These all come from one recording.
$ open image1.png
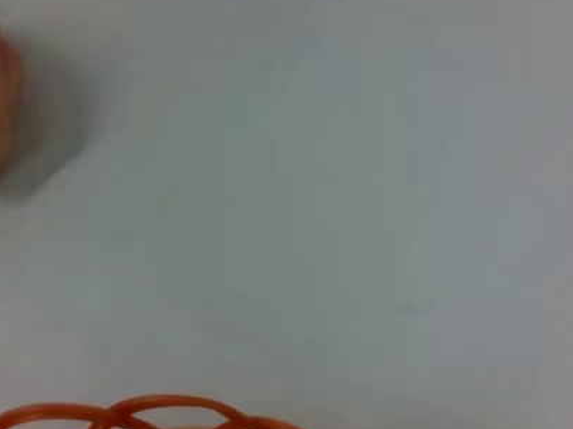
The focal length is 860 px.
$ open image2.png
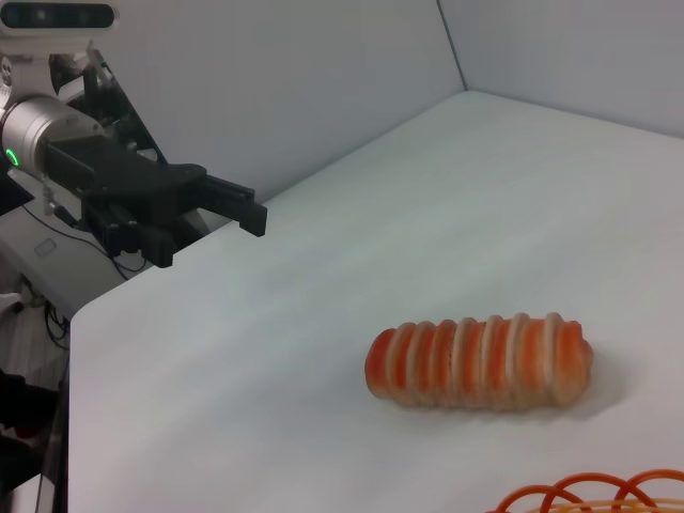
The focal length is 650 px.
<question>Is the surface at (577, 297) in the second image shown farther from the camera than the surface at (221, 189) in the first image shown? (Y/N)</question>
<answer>Y</answer>
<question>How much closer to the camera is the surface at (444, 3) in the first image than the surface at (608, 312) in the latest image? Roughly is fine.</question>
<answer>16 cm</answer>
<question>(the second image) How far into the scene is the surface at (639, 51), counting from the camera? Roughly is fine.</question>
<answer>57 cm</answer>
